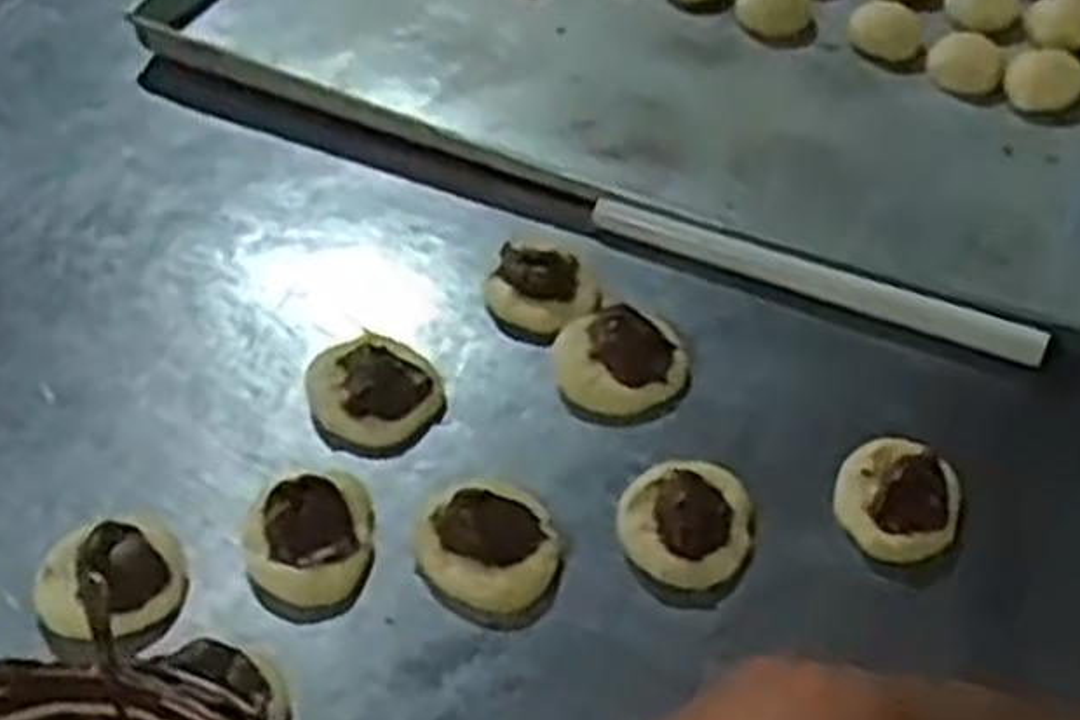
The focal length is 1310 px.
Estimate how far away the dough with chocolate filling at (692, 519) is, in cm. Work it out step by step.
Endpoints: (615, 527), (753, 527)
Physical size: about 7.3 cm
Size in pixels = 753 - 615 = 138 px
Distance = focal length * physical size / size in pixels = 1310 * 7.3 / 138 = 69.3 cm
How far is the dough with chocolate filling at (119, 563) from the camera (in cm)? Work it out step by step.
Endpoints: (33, 582), (188, 582)
Physical size: about 7.8 cm
Size in pixels = 188 - 33 = 155 px
Distance = focal length * physical size / size in pixels = 1310 * 7.8 / 155 = 65.9 cm
